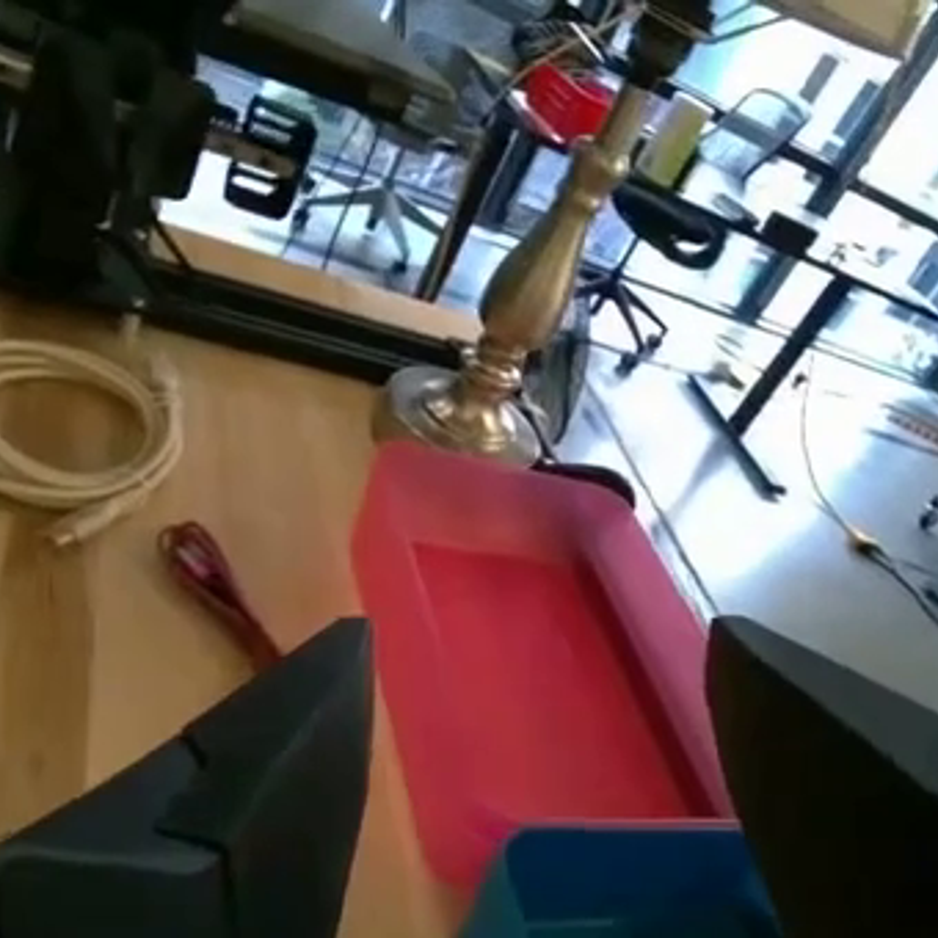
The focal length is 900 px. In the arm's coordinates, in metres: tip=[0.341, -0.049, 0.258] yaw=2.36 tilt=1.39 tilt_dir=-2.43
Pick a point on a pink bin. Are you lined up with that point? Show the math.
Pink bin: pixel (520, 649)
Where the gripper would land if lowered vertically: below the picture
Gap right in the picture ≈ 0.133 m
Gap up in the picture ≈ 0.330 m
Picture right, in the arm's axes = (cos(yaw), sin(yaw)) = (cos(2.36), sin(2.36)) = (-0.710, 0.704)
Picture up, in the arm's axes = (-sin(yaw), cos(yaw)) = (-0.704, -0.710)
Move = gap right × picture right + gap up × picture up = 0.133 × (-0.710, 0.704) + 0.330 × (-0.704, -0.710) = (-0.327, -0.141) m
New position = tip + move = (0.341, -0.049) + (-0.327, -0.141) = (0.014, -0.190) m
Distance to move = √((-0.327)² + (-0.141)²) = 0.356 m
Lined up (within 0.02 m)? 0.356 ≥ 0.02, so no
